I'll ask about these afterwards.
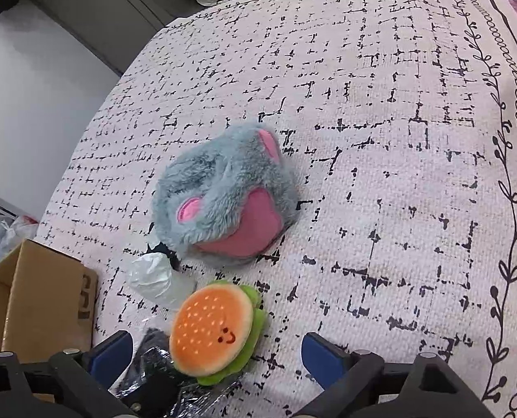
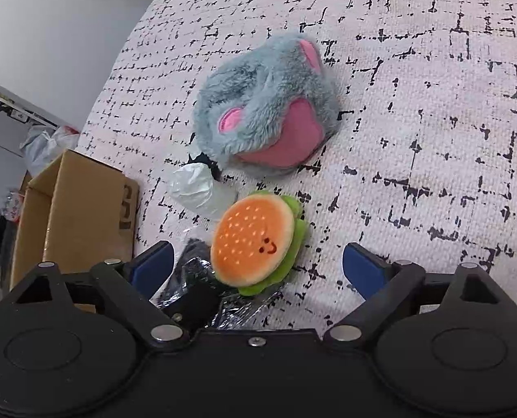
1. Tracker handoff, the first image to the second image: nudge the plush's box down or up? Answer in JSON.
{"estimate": "up"}
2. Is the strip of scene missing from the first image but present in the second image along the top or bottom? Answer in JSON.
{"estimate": "bottom"}
